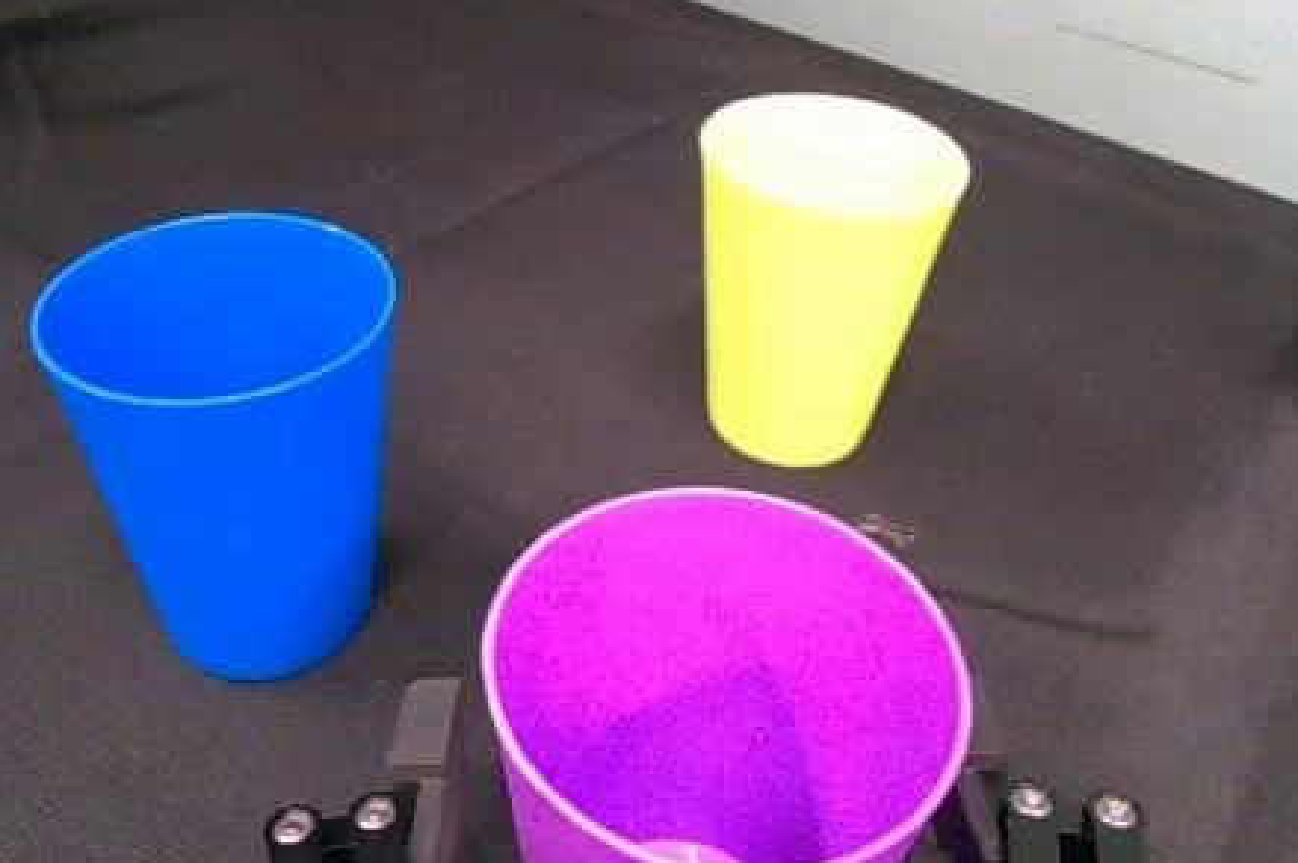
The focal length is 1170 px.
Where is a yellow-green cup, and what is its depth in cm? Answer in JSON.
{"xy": [805, 234], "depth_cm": 25.7}
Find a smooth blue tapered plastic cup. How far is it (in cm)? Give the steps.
Location: (214, 347)
Opposite edges: (173, 221), (358, 624)
Size in the image = √((358 - 173)² + (624 - 221)²) = 443 px
Real size ≈ 9.1 cm
Distance from the camera = focal length × real size / size in the image = 1170 × 9.1 / 443 = 24.0 cm
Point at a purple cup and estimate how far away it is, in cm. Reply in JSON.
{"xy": [734, 701], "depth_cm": 19.6}
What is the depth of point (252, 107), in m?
0.467
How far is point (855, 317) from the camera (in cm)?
27.2
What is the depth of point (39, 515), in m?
0.278
